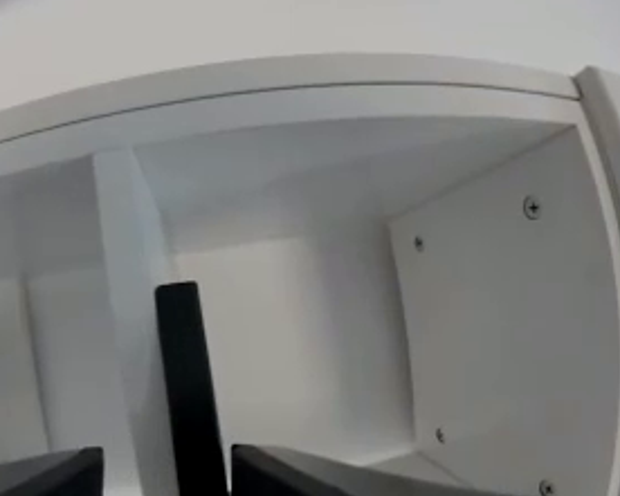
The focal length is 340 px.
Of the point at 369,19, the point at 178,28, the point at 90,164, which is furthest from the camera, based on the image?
the point at 369,19

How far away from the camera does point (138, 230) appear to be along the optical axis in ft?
0.330

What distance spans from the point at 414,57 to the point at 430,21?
465mm

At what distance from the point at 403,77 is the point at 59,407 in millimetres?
383

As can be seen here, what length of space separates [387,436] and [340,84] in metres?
0.359

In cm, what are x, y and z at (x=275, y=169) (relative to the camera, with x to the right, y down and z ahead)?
(-1.6, -3.9, 16.8)

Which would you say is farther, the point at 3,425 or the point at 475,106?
the point at 3,425

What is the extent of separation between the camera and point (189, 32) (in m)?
0.382

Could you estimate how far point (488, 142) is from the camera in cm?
18.8

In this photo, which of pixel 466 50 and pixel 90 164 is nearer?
pixel 90 164

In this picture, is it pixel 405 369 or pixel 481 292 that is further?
pixel 405 369

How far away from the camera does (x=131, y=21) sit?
0.364 metres

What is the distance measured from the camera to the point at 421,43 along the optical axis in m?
0.481

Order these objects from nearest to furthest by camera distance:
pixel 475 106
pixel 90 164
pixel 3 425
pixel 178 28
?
1. pixel 90 164
2. pixel 475 106
3. pixel 3 425
4. pixel 178 28

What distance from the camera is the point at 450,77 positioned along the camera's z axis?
0.150 m

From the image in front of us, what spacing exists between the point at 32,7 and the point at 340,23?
0.435 m

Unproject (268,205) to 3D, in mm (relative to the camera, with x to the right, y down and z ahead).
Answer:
(-27, -29, 231)

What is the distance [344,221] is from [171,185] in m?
0.224

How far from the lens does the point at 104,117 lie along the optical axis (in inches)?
4.07

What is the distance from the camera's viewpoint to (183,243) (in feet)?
0.947

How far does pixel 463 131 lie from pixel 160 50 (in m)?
0.368

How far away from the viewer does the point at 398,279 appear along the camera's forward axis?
378 mm

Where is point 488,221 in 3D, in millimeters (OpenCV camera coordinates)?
(130, -21, 254)
